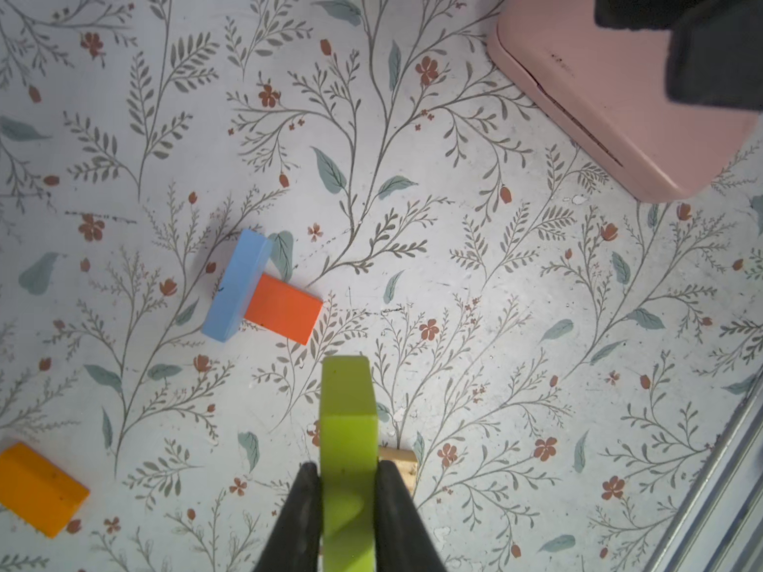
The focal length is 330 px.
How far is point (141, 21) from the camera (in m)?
0.210
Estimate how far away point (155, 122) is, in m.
0.216
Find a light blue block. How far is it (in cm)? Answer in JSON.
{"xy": [238, 285], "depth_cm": 18.4}
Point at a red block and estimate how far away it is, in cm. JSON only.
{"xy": [284, 308], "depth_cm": 21.4}
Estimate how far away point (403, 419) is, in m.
0.240
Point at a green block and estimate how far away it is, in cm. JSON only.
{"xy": [349, 409], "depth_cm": 8.4}
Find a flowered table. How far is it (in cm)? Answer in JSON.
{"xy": [495, 317], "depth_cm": 23.7}
